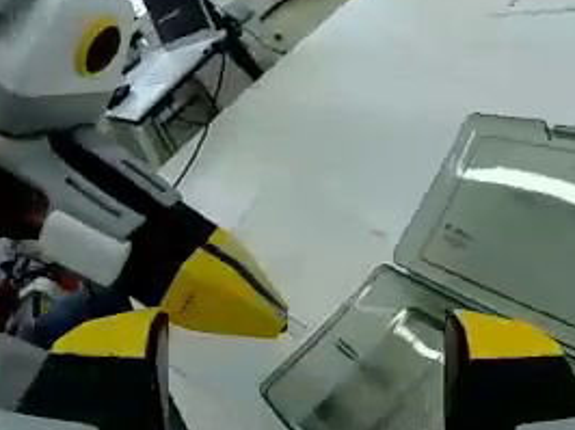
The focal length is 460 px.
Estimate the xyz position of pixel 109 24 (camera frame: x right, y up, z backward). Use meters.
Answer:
(-0.073, 0.074, -0.162)

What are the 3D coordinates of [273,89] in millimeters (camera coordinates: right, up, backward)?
(-25, 225, -798)

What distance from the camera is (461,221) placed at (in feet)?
0.915

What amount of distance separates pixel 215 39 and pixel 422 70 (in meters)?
0.489

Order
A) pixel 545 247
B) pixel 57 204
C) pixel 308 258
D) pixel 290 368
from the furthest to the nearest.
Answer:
pixel 308 258 → pixel 290 368 → pixel 545 247 → pixel 57 204

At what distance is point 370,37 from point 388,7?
10.9 cm

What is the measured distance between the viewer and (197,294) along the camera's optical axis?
0.545ft

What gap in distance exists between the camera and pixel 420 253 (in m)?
0.290

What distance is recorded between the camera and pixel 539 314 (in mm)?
210

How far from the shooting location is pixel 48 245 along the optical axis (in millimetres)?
151

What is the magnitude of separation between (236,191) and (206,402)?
0.305 m

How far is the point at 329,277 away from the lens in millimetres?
385

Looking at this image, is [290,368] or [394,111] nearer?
[290,368]

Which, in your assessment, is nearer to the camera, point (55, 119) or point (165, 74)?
point (55, 119)

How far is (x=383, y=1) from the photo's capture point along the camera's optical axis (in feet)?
2.663

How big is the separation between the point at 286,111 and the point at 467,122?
0.426 m

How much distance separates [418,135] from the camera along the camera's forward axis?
1.465 feet

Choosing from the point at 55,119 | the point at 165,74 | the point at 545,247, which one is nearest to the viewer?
the point at 55,119

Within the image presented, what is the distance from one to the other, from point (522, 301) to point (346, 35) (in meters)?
0.673

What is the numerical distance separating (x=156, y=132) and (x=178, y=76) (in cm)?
105.5

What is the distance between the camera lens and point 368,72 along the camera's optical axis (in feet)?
2.032

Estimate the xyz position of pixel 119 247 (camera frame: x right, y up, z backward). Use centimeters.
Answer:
(-5.8, -1.3, -15.3)

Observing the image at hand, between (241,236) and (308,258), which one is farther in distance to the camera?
(241,236)
